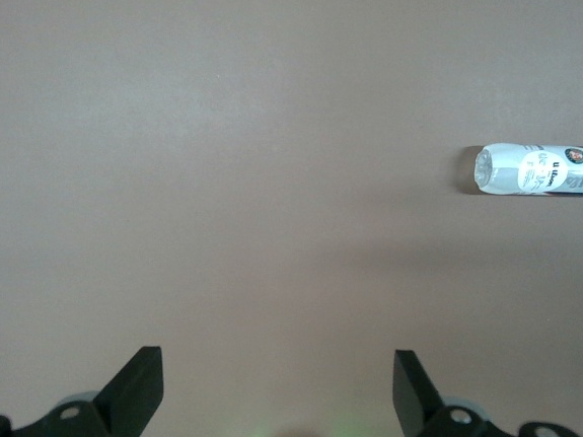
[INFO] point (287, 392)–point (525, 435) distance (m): 0.673
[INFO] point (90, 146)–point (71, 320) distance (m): 0.307
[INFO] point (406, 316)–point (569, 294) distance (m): 0.284
